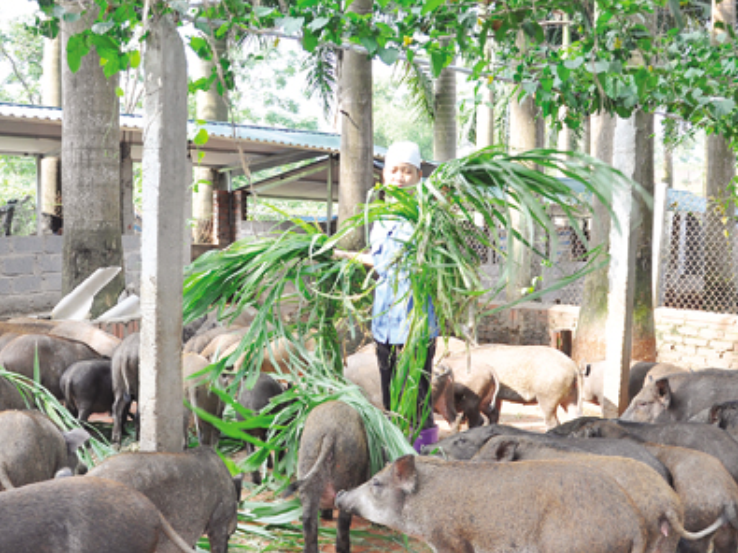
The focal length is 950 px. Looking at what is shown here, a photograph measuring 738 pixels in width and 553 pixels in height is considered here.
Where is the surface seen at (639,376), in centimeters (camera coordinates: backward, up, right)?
(-769, -80, 216)

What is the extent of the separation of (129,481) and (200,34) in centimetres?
231

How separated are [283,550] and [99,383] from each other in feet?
8.86

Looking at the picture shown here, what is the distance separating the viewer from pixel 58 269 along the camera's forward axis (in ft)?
40.6

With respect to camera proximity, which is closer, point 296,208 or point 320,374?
point 320,374

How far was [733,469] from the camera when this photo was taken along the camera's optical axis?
4.73 m

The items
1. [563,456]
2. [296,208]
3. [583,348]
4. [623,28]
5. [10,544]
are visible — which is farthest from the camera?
[296,208]

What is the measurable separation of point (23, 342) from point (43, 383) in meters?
0.37

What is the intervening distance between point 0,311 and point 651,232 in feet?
25.9

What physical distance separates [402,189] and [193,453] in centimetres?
180

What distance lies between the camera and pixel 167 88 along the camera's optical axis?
481cm

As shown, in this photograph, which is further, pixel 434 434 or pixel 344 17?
pixel 434 434

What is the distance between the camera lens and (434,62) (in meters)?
5.06

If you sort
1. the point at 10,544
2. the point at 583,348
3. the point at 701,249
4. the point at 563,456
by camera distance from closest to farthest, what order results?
the point at 10,544, the point at 563,456, the point at 583,348, the point at 701,249

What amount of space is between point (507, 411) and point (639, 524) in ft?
19.0

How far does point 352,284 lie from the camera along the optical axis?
580 centimetres

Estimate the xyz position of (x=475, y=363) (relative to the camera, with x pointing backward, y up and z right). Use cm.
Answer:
(-790, -72, 88)

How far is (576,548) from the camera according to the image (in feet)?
11.7

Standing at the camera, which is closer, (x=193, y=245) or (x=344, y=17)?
(x=344, y=17)

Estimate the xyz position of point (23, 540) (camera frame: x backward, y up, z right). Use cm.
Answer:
(-326, -94, -123)

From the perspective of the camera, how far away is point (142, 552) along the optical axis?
351cm

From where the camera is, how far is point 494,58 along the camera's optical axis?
7.03 meters

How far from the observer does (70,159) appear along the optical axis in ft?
29.8
